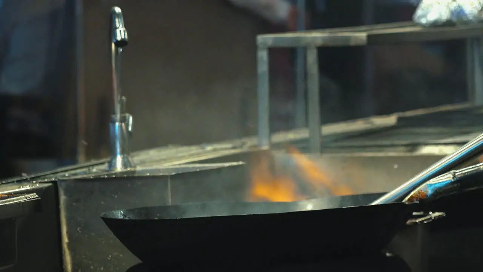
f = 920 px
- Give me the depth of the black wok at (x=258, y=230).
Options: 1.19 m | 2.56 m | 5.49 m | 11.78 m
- 1.19 m
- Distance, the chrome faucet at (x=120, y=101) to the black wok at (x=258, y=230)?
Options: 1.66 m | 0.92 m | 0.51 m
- 0.51 m
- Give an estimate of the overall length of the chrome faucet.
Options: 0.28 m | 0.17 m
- 0.28 m
